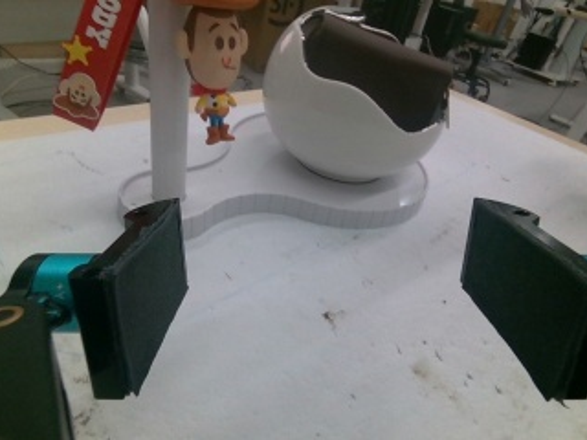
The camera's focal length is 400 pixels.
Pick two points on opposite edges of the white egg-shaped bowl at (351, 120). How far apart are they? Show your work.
Physical size ~ 12.0 cm
Edge pixels: (269, 59), (405, 168)
Size in the image = sqrt((405 - 269)**2 + (168 - 59)**2) = 174 px
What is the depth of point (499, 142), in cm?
48.4
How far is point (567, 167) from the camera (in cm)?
45.6
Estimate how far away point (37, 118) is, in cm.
33.2
